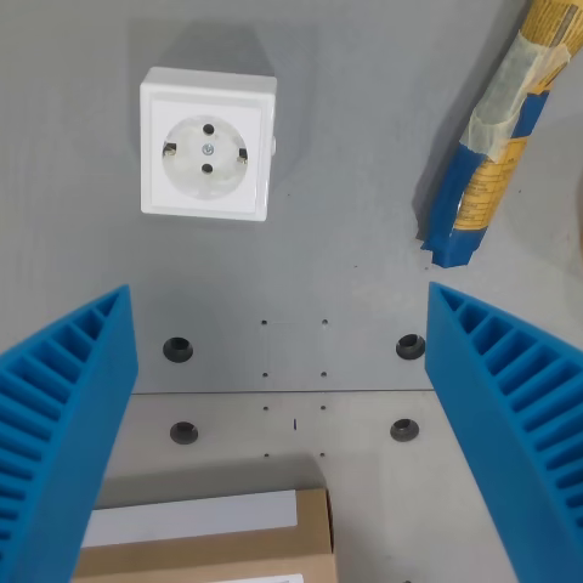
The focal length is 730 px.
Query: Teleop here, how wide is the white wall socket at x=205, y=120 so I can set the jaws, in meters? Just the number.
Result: 0.061
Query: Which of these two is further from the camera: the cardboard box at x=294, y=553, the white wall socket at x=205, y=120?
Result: cardboard box
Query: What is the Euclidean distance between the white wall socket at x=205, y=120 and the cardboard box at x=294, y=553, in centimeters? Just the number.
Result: 25.5
